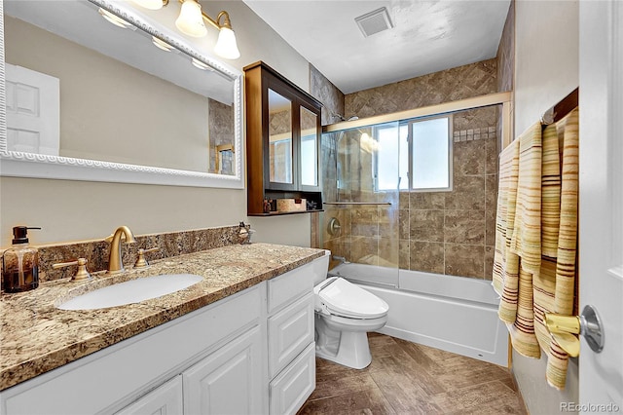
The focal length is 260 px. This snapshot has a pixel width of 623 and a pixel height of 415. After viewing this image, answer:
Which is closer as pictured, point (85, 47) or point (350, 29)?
point (85, 47)

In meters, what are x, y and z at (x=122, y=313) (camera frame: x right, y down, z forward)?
(-0.48, 0.27, 0.65)

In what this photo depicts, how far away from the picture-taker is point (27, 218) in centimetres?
86

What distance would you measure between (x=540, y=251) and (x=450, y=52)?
2242 mm

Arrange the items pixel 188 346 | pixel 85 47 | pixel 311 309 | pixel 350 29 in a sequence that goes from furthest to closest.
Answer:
pixel 350 29 > pixel 311 309 > pixel 85 47 > pixel 188 346

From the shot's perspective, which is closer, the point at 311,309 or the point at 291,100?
the point at 311,309

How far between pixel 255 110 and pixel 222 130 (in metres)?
0.28

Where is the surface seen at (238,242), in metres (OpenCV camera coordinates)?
(-0.47, 0.22, 1.63)

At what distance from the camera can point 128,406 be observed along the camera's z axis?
61 cm

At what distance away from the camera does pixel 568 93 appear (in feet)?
2.71

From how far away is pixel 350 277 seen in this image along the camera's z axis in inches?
108

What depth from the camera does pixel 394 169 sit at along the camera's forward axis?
264cm

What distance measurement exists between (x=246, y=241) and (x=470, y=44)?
248 cm

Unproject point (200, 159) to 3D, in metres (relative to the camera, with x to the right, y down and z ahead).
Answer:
(-0.62, -0.27, 1.43)

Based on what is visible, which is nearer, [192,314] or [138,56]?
[192,314]

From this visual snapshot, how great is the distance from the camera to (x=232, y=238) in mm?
1601

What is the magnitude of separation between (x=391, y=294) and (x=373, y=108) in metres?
2.08

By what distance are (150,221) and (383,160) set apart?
2.17 meters

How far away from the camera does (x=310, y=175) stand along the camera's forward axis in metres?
2.25

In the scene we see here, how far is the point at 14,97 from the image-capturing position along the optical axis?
0.83m

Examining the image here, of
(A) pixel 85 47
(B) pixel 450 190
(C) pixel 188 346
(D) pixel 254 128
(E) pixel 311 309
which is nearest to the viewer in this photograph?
(C) pixel 188 346

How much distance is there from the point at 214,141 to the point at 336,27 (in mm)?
1353

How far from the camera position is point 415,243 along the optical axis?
2.84 m
